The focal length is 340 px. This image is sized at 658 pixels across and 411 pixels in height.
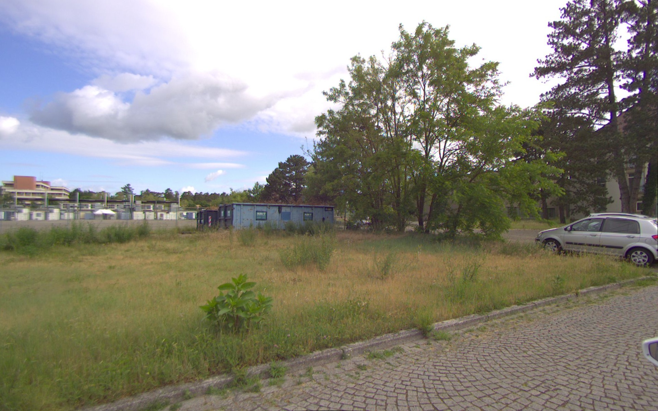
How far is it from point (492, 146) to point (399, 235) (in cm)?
504

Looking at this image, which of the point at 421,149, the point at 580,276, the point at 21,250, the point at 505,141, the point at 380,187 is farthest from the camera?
the point at 380,187

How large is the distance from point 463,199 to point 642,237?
18.2 ft

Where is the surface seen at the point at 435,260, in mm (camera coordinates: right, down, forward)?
(3040, 1481, 9920)

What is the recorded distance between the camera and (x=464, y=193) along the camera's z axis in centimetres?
1251

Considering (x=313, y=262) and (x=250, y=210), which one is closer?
(x=313, y=262)

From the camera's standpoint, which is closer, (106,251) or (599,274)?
(599,274)

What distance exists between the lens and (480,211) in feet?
41.0

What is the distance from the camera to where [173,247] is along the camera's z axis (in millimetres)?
12433

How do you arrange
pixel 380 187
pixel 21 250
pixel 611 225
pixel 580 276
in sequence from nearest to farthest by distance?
pixel 580 276
pixel 21 250
pixel 611 225
pixel 380 187

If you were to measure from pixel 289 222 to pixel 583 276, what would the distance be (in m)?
13.1

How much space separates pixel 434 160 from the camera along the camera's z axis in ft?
52.6

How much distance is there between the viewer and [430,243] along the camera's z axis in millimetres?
13020

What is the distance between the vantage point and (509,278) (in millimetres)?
7415

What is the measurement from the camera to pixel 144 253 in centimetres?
1095

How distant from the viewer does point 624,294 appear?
21.7 ft

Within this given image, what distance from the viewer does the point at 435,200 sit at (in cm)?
1540

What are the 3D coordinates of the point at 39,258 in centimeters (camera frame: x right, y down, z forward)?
(-879, 147, 1017)

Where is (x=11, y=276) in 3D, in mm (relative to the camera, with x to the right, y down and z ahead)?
(-6934, 1436, 7305)

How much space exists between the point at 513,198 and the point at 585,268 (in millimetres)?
5249

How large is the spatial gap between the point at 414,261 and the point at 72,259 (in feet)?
33.7

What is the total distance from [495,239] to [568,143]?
17.9 m

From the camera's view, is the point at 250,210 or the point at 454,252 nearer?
the point at 454,252
